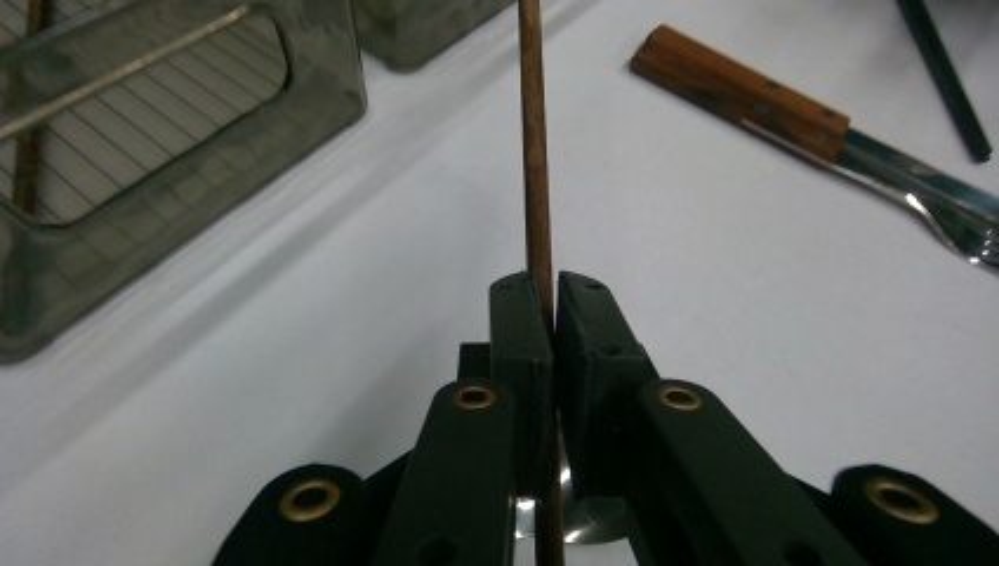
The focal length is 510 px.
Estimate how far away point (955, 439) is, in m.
0.164
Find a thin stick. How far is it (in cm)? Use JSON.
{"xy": [536, 159], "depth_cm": 11.9}
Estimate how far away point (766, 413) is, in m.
0.163
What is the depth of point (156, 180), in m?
0.150
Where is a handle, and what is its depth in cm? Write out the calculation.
Pixel: (743, 97)
Opposite edges: (642, 46), (840, 145)
Apparent size = √((840 - 642)² + (145 - 46)²) = 221 px
True size ≈ 9.7 cm
Distance = focal length × true size / apparent size = 510 × 9.7 / 221 = 22.4 cm
